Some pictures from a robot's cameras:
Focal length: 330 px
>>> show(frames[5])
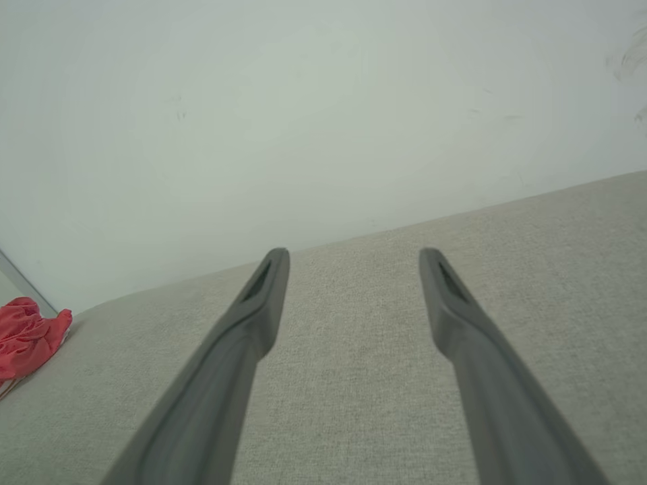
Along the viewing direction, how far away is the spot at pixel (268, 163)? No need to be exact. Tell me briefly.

634 mm, roughly.

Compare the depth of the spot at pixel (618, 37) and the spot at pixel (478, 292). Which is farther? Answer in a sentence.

The farther one is the spot at pixel (618, 37).

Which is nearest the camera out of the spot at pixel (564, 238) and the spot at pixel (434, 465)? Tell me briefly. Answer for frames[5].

Closer: the spot at pixel (434, 465)

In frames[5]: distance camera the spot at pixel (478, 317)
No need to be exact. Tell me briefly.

76 mm from the camera.

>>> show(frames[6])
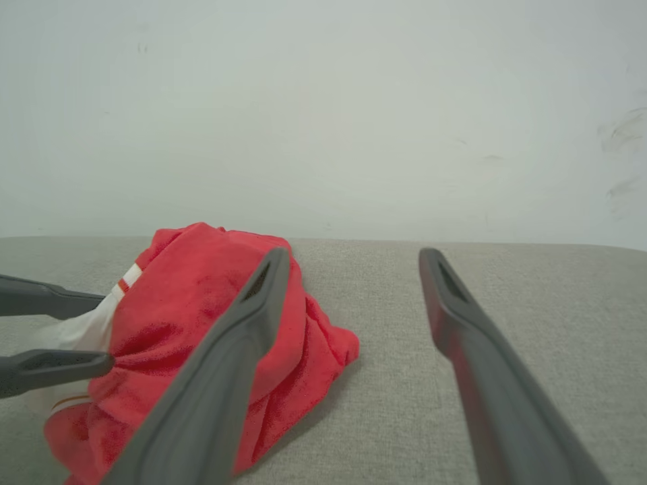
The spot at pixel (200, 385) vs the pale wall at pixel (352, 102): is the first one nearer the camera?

yes

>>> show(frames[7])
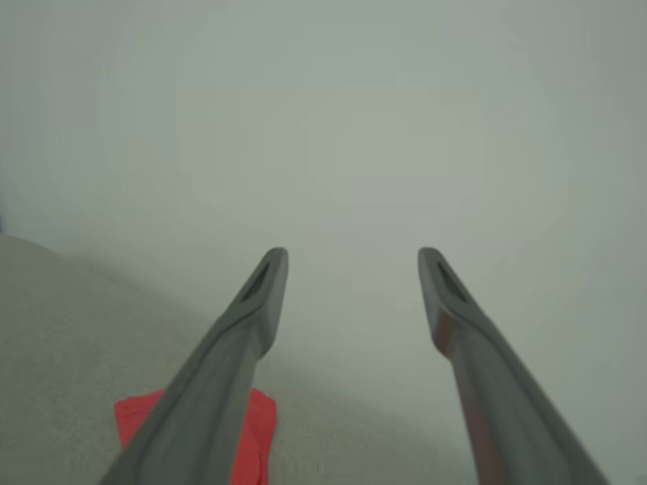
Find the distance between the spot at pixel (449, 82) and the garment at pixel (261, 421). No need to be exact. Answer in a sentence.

That's roughly 449 mm.

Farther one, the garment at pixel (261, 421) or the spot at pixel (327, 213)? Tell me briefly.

The spot at pixel (327, 213).

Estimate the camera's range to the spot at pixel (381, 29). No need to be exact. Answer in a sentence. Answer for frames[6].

I'd estimate 448 mm.

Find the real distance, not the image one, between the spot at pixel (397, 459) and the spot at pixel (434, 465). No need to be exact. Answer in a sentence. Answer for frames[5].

That's roughly 23 mm.

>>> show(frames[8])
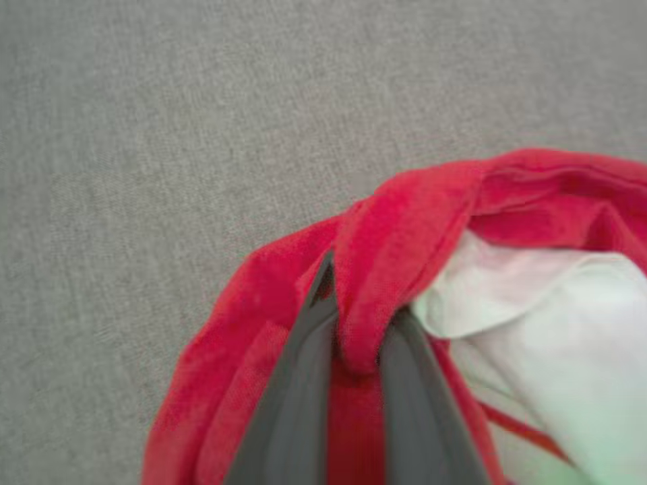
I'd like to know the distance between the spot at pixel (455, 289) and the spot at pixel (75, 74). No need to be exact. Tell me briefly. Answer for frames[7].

Roughly 848 mm in a straight line.

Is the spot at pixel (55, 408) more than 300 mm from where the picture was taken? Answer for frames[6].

no

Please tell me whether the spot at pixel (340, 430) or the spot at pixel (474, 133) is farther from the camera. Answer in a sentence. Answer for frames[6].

The spot at pixel (474, 133) is deeper.

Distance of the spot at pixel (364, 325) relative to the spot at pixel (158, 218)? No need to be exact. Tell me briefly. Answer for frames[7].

About 442 mm apart.

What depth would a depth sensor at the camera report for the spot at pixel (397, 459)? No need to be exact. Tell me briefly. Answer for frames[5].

Looks like 201 mm.

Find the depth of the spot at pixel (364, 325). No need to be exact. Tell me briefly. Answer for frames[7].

Looks like 528 mm.

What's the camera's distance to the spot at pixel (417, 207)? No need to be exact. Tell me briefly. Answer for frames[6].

555 mm from the camera.

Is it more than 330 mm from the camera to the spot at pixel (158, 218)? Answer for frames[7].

yes

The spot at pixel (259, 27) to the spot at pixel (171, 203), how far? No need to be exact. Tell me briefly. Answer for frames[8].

Just about 85 mm.

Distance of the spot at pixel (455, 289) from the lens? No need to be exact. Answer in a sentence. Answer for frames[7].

The camera is 88 mm from the spot at pixel (455, 289).

